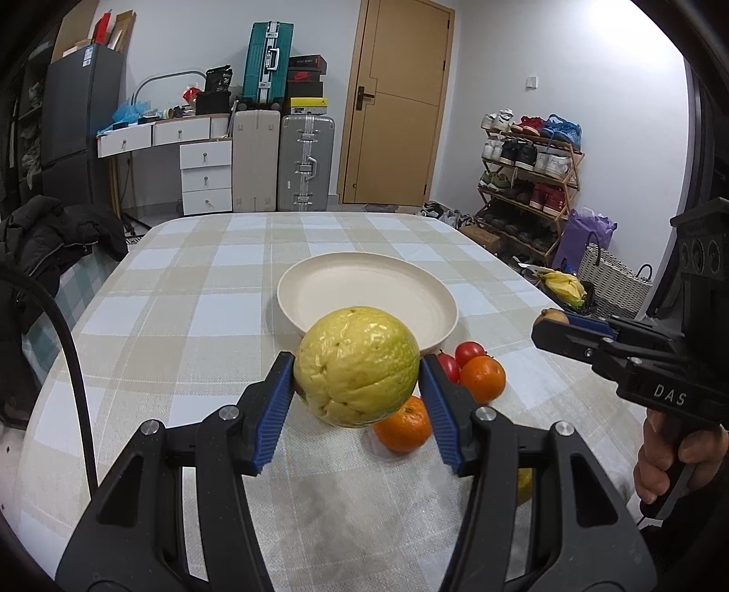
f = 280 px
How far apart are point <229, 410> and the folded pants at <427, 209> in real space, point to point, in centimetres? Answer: not in view
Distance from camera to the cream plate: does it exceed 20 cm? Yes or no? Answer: yes
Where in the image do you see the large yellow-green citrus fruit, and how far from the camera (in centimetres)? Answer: <356, 367>, 9.6 cm
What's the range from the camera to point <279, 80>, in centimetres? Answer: around 153.3 cm
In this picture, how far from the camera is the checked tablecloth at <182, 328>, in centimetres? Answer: around 29.0 cm
